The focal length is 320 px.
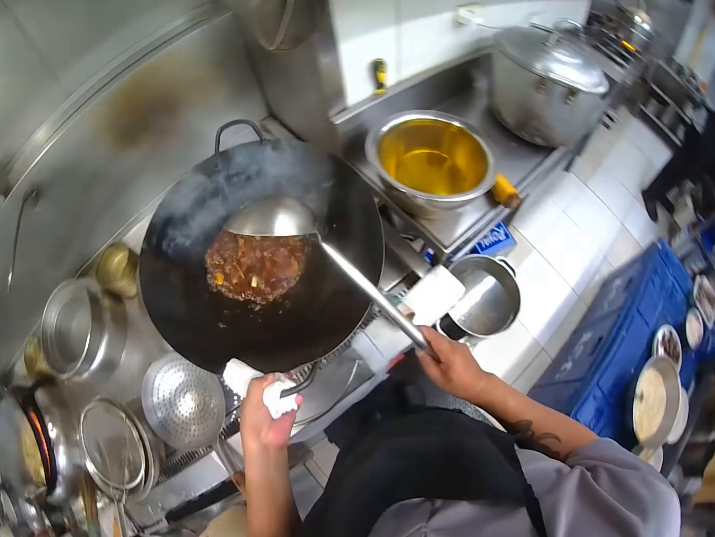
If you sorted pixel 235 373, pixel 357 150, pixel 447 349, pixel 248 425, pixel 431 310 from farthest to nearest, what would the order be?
1. pixel 357 150
2. pixel 431 310
3. pixel 447 349
4. pixel 235 373
5. pixel 248 425

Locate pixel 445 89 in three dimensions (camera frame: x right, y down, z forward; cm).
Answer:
(33.9, -66.6, 100.9)

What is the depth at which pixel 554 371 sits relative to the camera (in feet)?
3.743

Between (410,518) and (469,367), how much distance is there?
0.261 metres

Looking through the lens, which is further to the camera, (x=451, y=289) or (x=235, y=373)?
(x=451, y=289)

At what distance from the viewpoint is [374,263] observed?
505 mm

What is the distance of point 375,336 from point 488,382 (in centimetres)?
31.0

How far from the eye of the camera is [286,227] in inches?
15.93

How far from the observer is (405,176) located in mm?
733

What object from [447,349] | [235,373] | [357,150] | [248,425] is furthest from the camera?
[357,150]

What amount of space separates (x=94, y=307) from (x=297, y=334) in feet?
2.367

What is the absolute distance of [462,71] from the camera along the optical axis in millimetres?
976

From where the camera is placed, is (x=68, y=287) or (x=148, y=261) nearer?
(x=148, y=261)

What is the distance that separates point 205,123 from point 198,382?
67.8 cm

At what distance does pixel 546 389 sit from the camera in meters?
1.029

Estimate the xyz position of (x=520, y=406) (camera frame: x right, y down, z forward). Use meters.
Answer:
(0.248, 0.204, 0.392)

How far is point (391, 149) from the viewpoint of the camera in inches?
27.03

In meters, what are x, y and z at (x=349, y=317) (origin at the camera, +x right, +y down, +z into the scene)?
(-0.013, 0.080, 0.512)

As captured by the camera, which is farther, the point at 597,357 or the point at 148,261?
the point at 597,357

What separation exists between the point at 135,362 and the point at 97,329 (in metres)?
0.167

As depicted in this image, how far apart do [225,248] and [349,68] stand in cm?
49.7

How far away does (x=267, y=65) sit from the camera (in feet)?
2.476

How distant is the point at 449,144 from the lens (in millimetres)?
688
